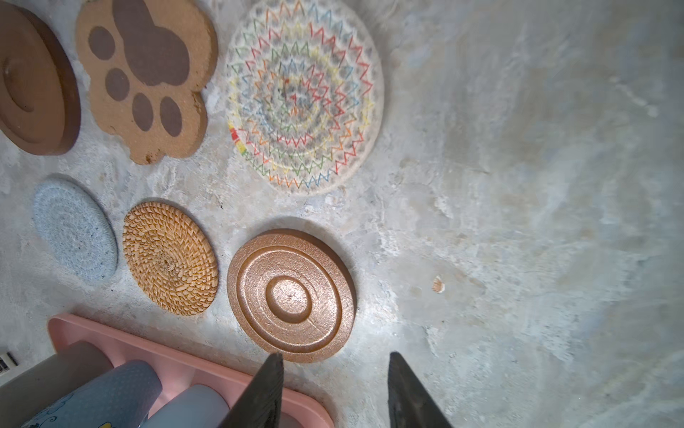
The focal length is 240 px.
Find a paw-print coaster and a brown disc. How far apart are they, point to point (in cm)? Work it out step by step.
Paw-print coaster: at (146, 43), depth ≈ 16.5 cm
Brown disc: at (290, 287), depth ≈ 19.5 cm
Gap in the image plane ≈ 18.9 cm
Depth gap = 19.5 − 16.5 = 3.0 cm
Total distance = √(gap in the image plane² + depth gap²) = √(18.9² + 3.0²) = 19.1 cm
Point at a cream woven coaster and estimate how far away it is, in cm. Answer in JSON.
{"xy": [167, 248], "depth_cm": 22.0}
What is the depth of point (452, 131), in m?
0.136
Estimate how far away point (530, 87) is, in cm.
12.2
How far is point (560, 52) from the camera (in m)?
0.115
